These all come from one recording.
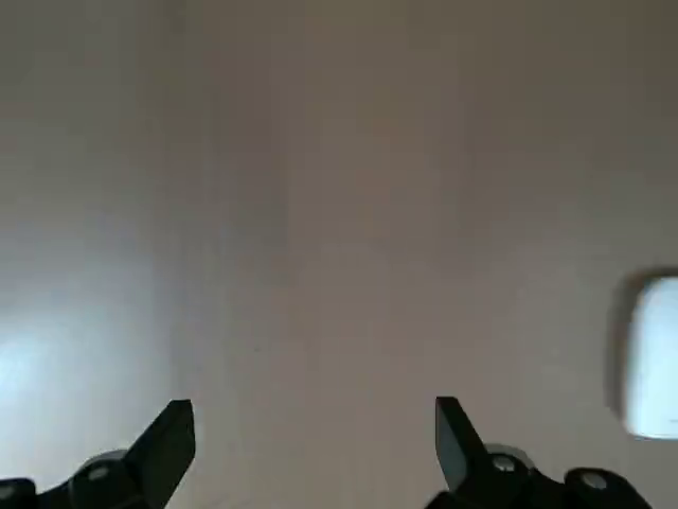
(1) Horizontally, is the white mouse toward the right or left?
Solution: right
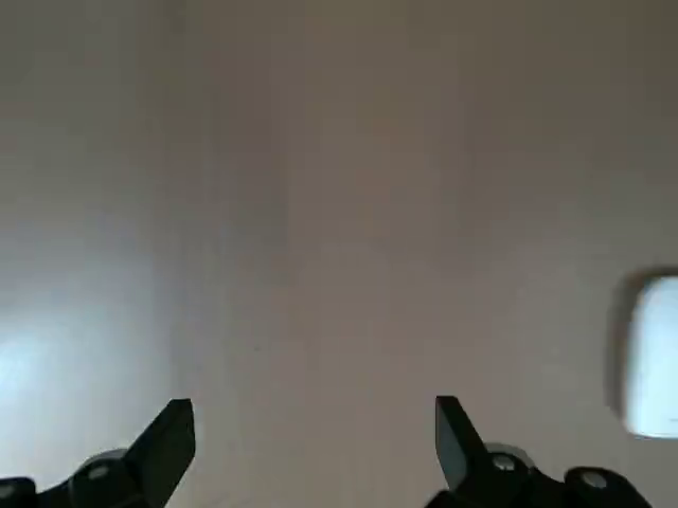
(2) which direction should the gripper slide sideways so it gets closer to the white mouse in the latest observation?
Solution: right
